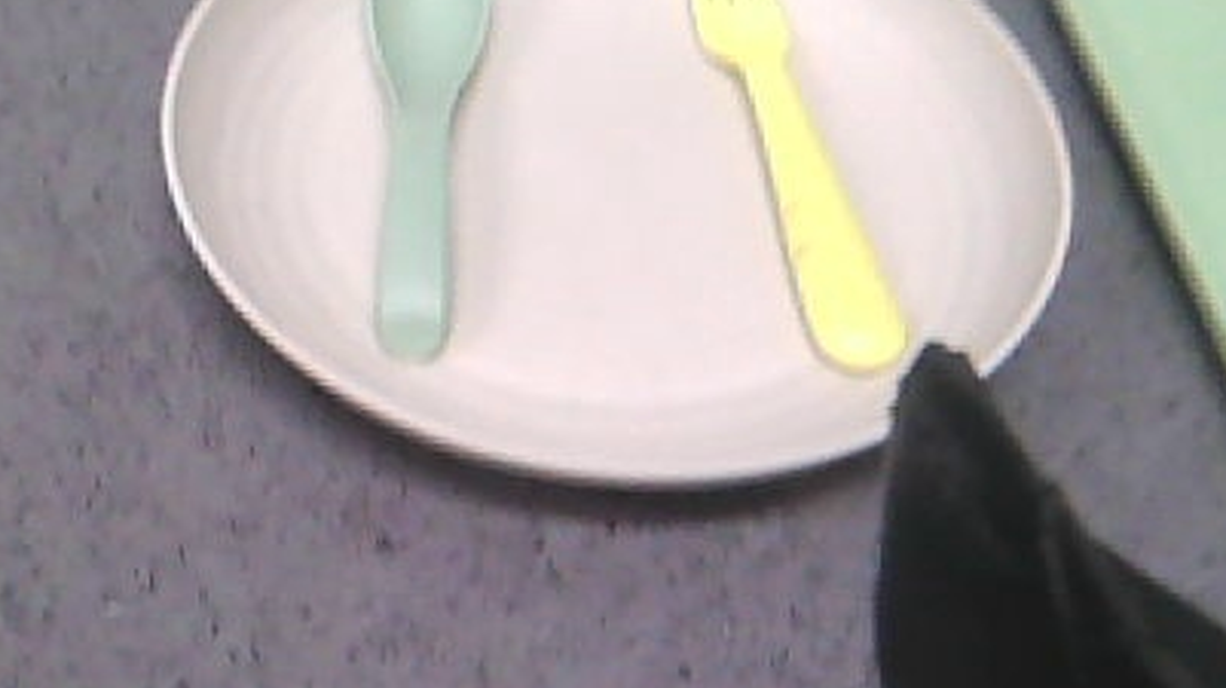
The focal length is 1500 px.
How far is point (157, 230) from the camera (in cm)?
38.3
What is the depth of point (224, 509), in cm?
32.7
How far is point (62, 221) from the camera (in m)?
0.382
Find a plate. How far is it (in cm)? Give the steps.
Location: (631, 350)
Endpoints: (162, 110), (1069, 223)
Size in the image = sqrt((1069 - 162)^2 + (223 - 110)^2) = 914 px
True size ≈ 21.9 cm
Distance from the camera = focal length * true size / size in the image = 1500 * 21.9 / 914 = 35.9 cm
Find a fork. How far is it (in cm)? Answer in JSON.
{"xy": [848, 307], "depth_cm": 35.7}
